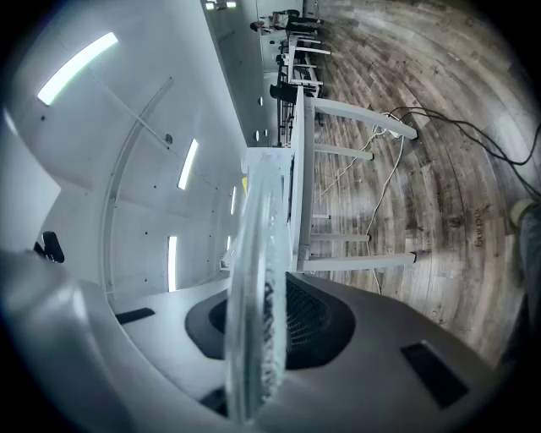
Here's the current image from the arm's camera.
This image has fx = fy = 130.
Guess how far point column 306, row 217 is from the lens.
500 mm
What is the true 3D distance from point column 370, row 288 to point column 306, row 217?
964 mm
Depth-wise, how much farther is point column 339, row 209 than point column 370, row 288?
776 mm
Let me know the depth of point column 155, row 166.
2379 mm
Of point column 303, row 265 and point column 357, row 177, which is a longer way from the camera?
point column 357, row 177
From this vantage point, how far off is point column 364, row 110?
435 mm
